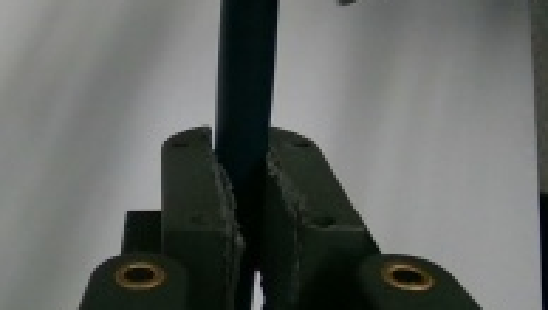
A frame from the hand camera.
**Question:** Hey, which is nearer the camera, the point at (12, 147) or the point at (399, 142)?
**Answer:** The point at (12, 147) is nearer the lens.

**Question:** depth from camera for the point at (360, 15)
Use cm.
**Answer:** About 27.9 centimetres from the camera.

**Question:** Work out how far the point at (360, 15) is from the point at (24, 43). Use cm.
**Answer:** About 14.6 centimetres apart.

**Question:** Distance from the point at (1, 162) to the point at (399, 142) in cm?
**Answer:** Roughly 15.2 centimetres in a straight line.

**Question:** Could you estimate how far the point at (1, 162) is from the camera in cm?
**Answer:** It's 21.1 centimetres away.

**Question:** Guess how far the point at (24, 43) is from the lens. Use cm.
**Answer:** 23.8 centimetres.

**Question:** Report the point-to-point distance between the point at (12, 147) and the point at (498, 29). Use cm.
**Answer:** 21.5 centimetres

